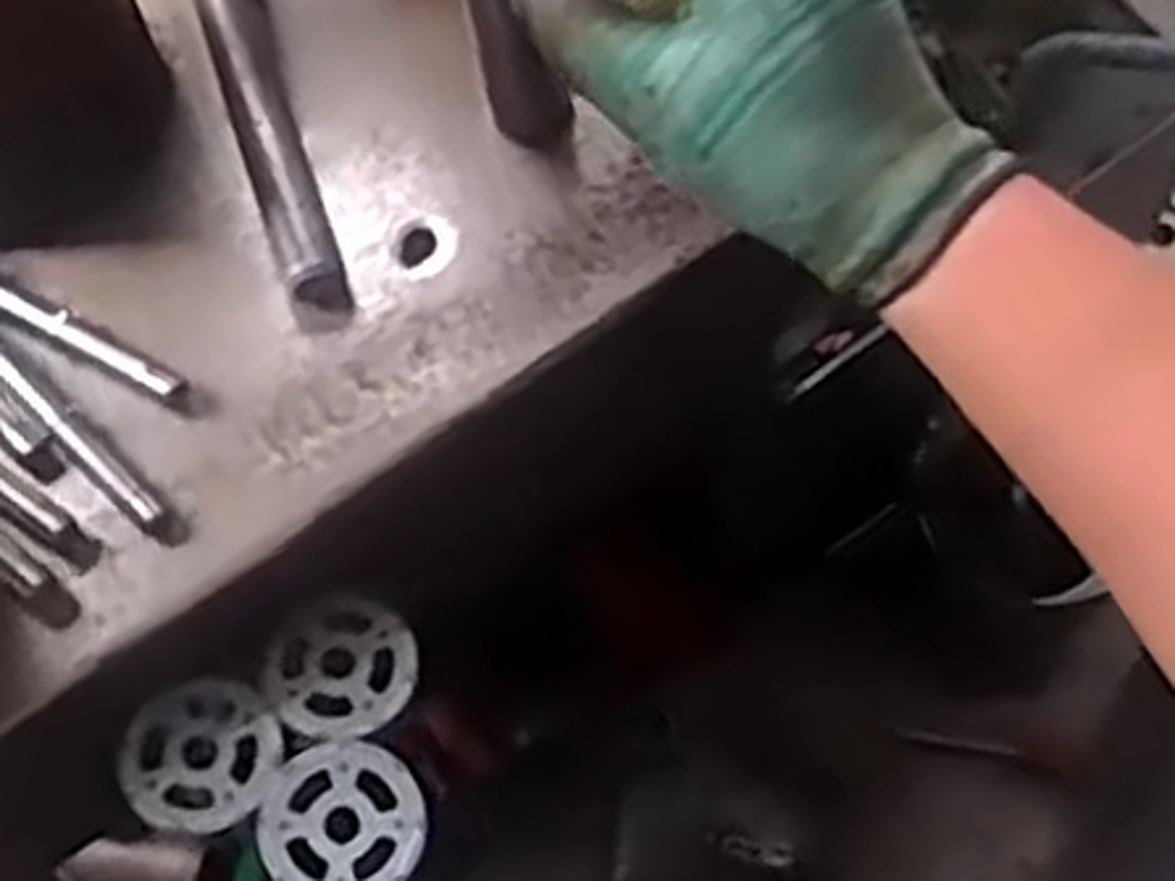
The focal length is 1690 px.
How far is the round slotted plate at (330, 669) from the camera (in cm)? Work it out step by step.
Edge pixels: (260, 672), (421, 672)
True span ~ 5.4 cm
Span in the image = 421 - 260 = 161 px
Distance from the camera = focal length * true span / span in the image = 1690 * 5.4 / 161 = 56.7 cm
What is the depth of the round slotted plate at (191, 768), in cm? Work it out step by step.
Edge pixels: (115, 759), (285, 758)
True span ~ 5.5 cm
Span in the image = sqrt((285 - 115)**2 + (759 - 758)**2) = 170 px
Distance from the camera = focal length * true span / span in the image = 1690 * 5.5 / 170 = 54.7 cm
